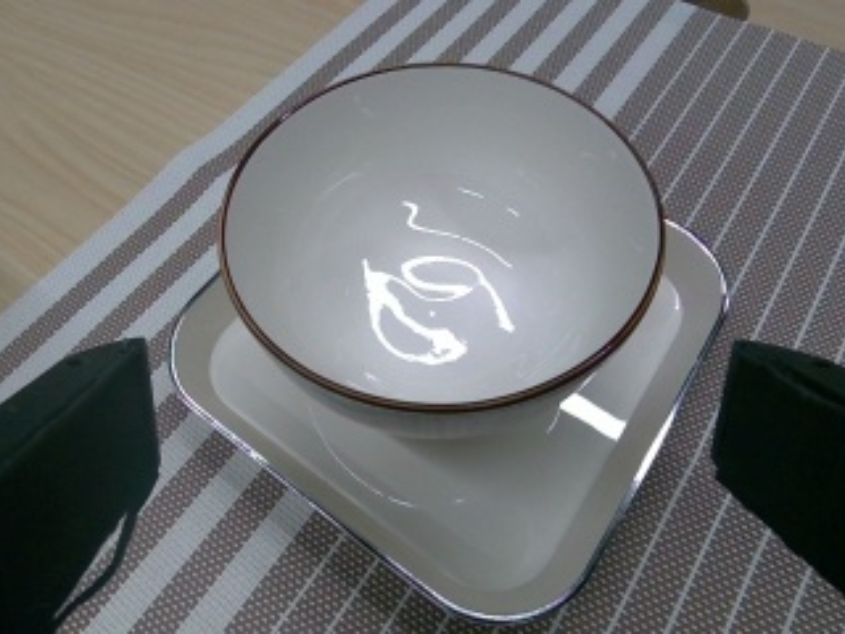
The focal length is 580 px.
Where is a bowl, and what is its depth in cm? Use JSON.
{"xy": [368, 199], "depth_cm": 19.2}
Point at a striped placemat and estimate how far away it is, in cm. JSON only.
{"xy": [780, 130], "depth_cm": 24.7}
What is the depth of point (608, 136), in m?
0.161
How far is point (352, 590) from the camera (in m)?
0.169
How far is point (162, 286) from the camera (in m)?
0.228
